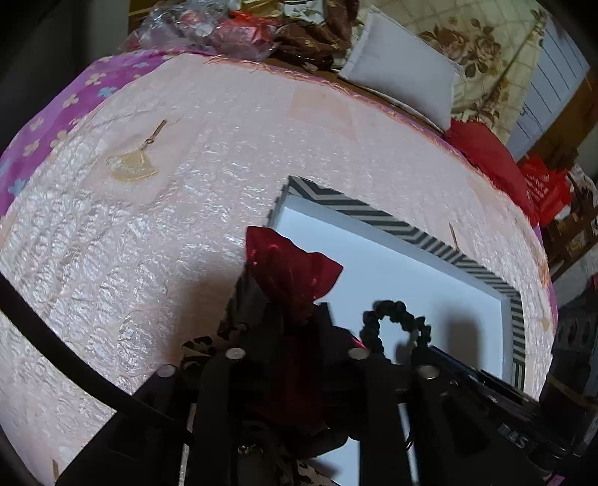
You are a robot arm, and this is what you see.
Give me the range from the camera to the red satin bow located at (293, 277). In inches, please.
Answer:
4.6
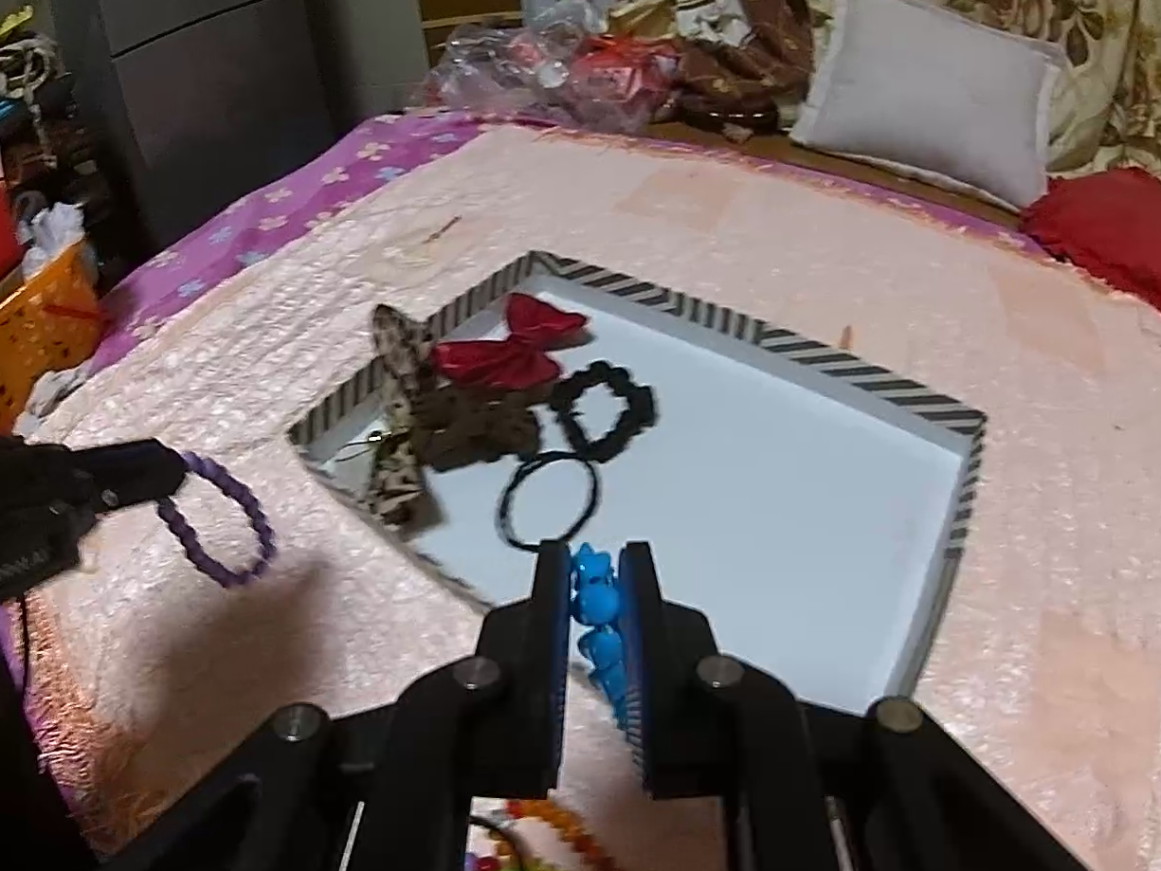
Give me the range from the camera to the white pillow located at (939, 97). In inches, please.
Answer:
25.6
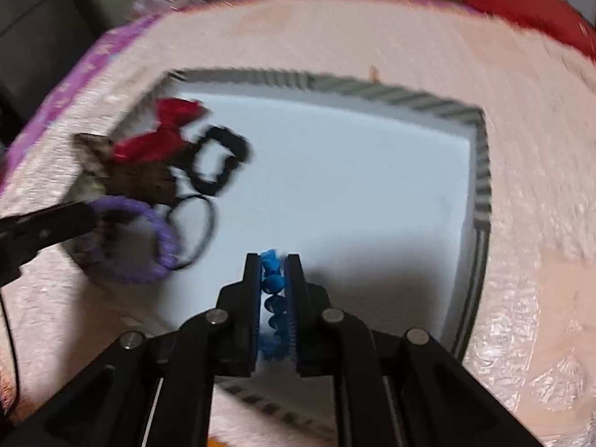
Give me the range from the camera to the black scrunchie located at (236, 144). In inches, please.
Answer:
8.9
